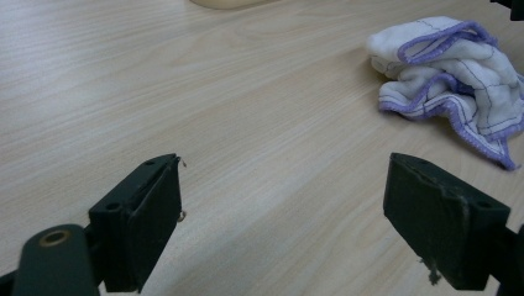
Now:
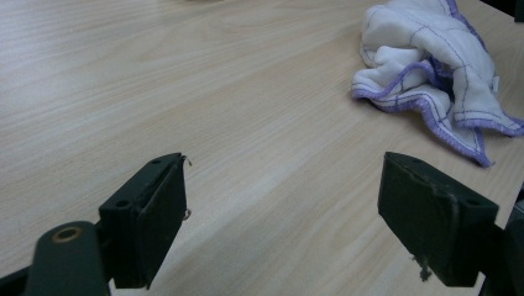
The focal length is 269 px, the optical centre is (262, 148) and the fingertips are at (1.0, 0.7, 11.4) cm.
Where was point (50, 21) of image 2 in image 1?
[90, 30]
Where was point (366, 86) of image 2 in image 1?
[393, 99]
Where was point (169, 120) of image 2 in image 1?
[200, 122]
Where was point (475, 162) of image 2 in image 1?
[500, 165]
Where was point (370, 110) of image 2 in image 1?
[394, 116]
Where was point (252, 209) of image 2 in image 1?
[280, 207]
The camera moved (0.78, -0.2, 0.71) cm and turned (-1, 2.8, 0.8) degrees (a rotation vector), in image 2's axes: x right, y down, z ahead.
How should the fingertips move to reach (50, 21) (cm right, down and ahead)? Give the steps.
Match in image 1: (90, 30)
Lens distortion: small
Without the rotation = (90, 30) rotated by (1, -2.8, -0.8) degrees = (68, 23)
Disparity in x = 68 − 50 = 18 px
Pixels from centre = 68 − 262 = -194 px
Depth = (focal length × move right − pixels from centre × move ahead) ÷ disparity = (269 × 0.78 − (-194) × 0.71) ÷ 18 = (209.82 − (-137.74)) ÷ 18 = 347.56 ÷ 18 = 19.3 cm
Right of the camera ≈ -15.4 cm
Down from the camera ≈ -9.2 cm
From the fingertips = (right, down, depth) − fingertips = (-15.4, -9.2, 19.3) − (1.0, 0.7, 11.4) = (-16.4, -9.9, 7.9) cm
Is that point where the fingertips would close? no
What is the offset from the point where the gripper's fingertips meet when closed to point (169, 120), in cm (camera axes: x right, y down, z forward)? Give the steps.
Match in image 1: (200, 122)
Lens distortion: small
Without the rotation = (200, 122) rotated by (1, -2.8, -0.8) degrees = (185, 118)
Disparity in x = 185 − 169 = 16 px
Pixels from centre = 185 − 262 = -77 px
Depth = (focal length × move right − pixels from centre × move ahead) ÷ disparity = (269 × 0.78 − (-77) × 0.71) ÷ 16 = (209.82 − (-54.67)) ÷ 16 = 264.49 ÷ 16 = 16.5 cm
Right of the camera = (x − centre x) × depth ÷ focal length = (169 − 262) × 16.5 ÷ 269 = -5.7 cm
Down from the camera = (y − centre y) × depth ÷ focal length = (120 − 148) × 16.5 ÷ 269 = -1.7 cm
From the fingertips = (right, down, depth) − fingertips = (-5.7, -1.7, 16.5) − (1.0, 0.7, 11.4) = (-6.7, -2.4, 5.1) cm
Is that point where the fingertips would close? no
